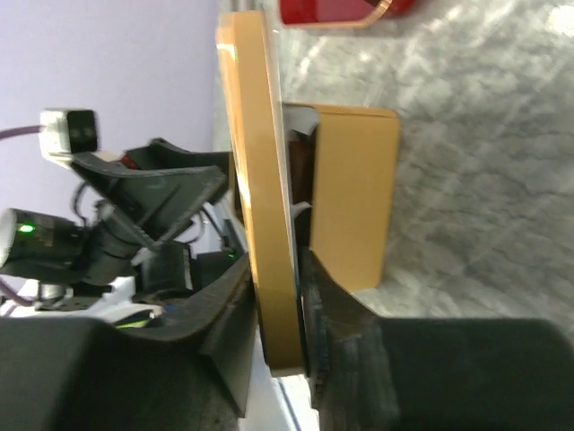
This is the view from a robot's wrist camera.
The offset in depth of the point at (80,38) relative to the point at (526,293) is 42.6 cm.
The camera is separated from the point at (109,76) by 60.4 cm.
The depth of the point at (447,102) is 16.5 cm.
The estimated depth of the point at (165,162) from the camera is 38.4 cm.
The point at (154,173) sits 28.4 cm from the camera.
The z-distance from the camera to the point at (195,414) is 6.7 cm.
